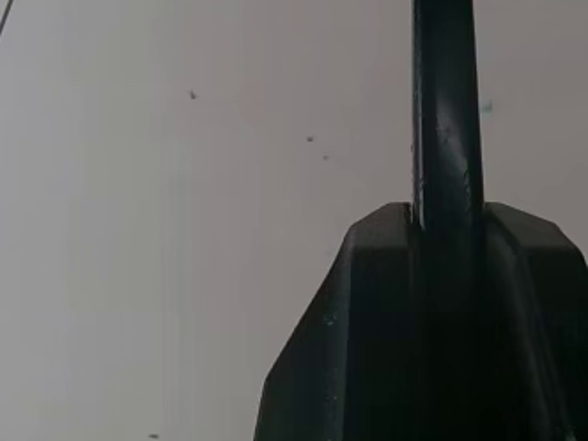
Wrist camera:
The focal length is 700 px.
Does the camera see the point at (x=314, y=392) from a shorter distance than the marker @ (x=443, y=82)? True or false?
true
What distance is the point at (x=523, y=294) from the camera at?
6.9 centimetres
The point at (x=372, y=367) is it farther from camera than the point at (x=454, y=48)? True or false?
false
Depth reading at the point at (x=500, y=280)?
7.5 centimetres
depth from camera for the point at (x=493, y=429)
7.4 centimetres
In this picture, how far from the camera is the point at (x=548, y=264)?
7.1 centimetres
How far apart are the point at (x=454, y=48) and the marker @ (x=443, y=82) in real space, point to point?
0.5 centimetres
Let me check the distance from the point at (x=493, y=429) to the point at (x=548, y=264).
1.9 centimetres
